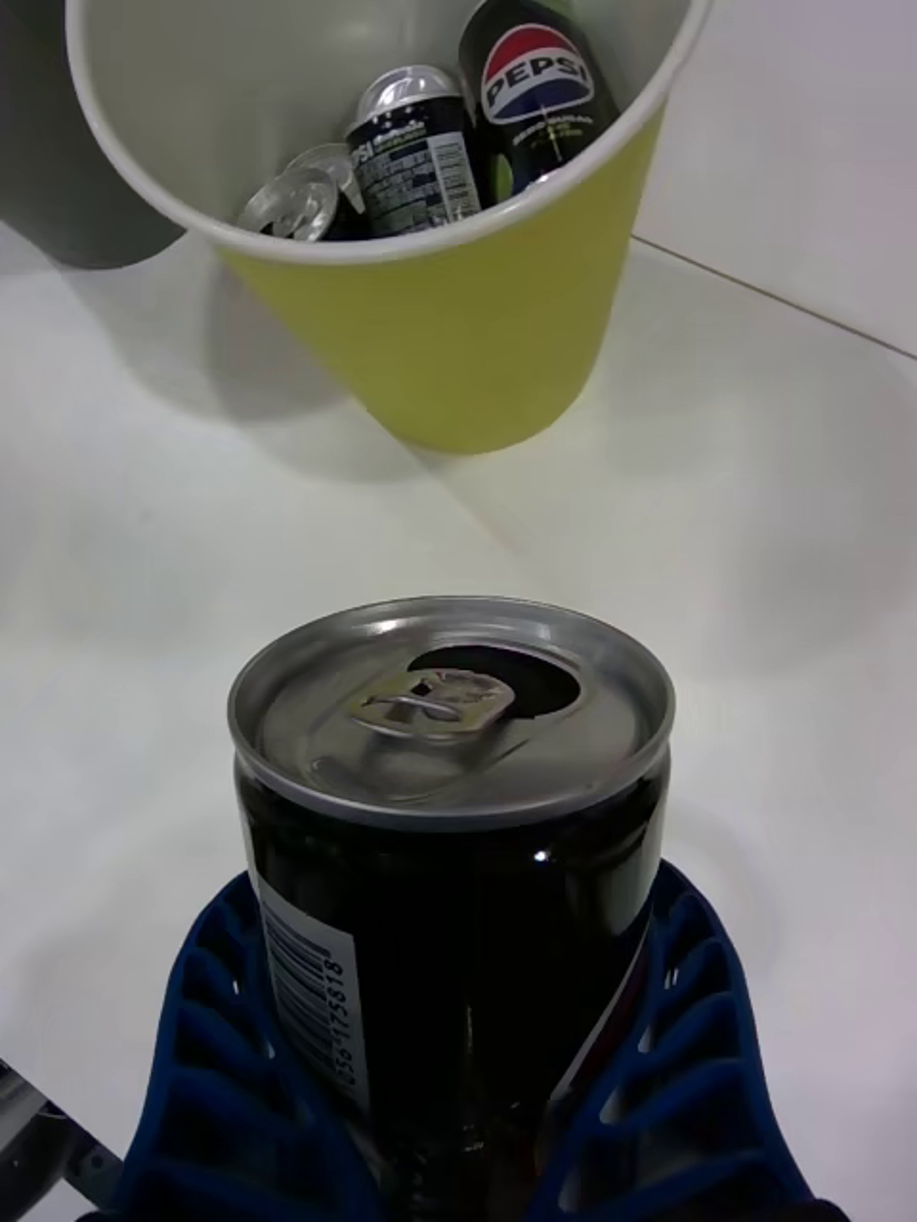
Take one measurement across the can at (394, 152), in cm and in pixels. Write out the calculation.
Real size ≈ 4.6 cm
Endpoints: (354, 162), (468, 136)
Size in pixels = √((468 − 354)² + (162 − 136)²) = 117 px
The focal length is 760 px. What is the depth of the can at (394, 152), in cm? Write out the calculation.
Distance from the camera = focal length × real size / size in pixels = 760 × 4.6 / 117 = 29.9 cm
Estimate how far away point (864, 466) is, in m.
0.401
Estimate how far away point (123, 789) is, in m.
0.435
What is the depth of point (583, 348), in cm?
35.8
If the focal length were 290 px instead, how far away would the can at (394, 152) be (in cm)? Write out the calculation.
Distance from the camera = focal length × real size / size in pixels = 290 × 4.6 / 117 = 11.4 cm
